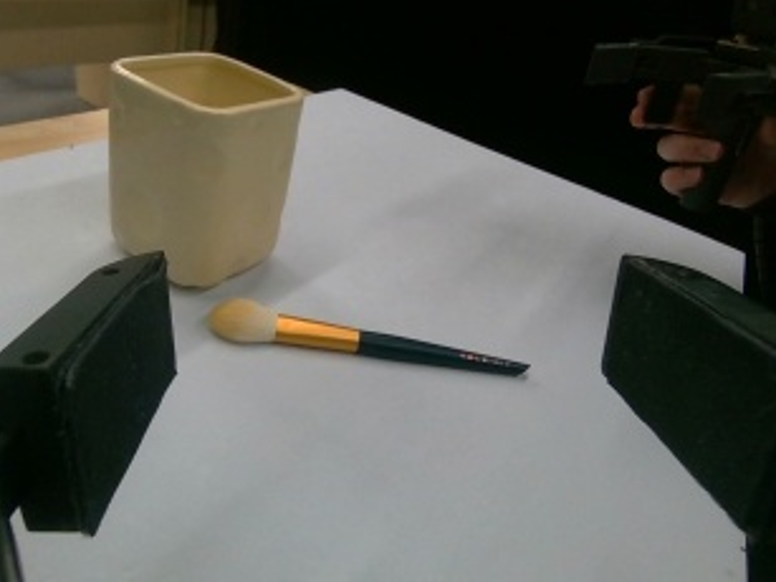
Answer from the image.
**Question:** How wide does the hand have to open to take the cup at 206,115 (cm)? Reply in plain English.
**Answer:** The physical width of the cup at 206,115 comes out to 9.9cm.

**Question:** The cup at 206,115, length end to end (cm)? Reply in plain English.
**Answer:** The physical length of the cup at 206,115 comes to roughly 14.1cm.

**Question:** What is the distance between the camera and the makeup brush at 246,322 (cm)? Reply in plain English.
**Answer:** In this image, the depth of the makeup brush at 246,322 is roughly 29.1cm.

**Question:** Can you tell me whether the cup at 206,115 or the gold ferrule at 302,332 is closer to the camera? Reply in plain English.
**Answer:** Between the cup at 206,115 and the gold ferrule at 302,332, the one more in the foreground is the cup.

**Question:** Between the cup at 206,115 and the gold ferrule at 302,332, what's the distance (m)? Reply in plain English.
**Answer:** Going straight from the cup at 206,115 to the gold ferrule at 302,332 covers 0.122m.

